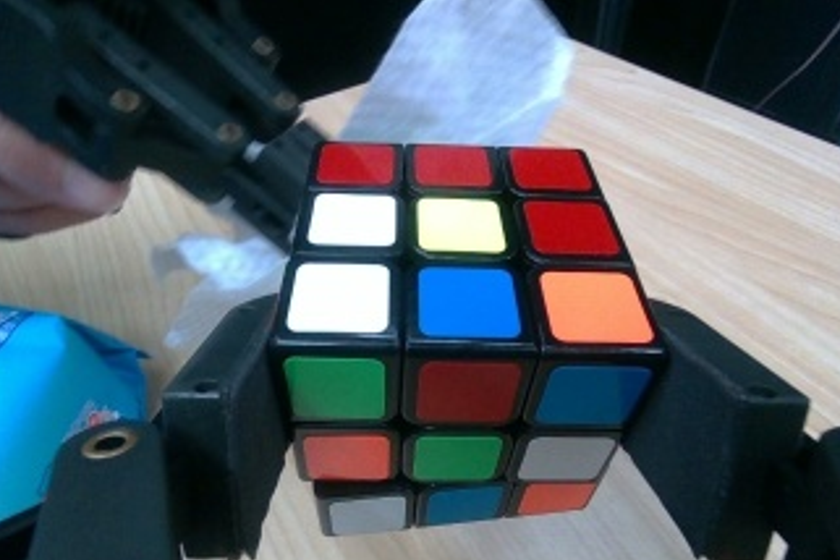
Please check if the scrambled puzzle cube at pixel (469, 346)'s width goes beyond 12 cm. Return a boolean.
false
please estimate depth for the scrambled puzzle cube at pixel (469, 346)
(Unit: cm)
Roughly 7.3 cm.
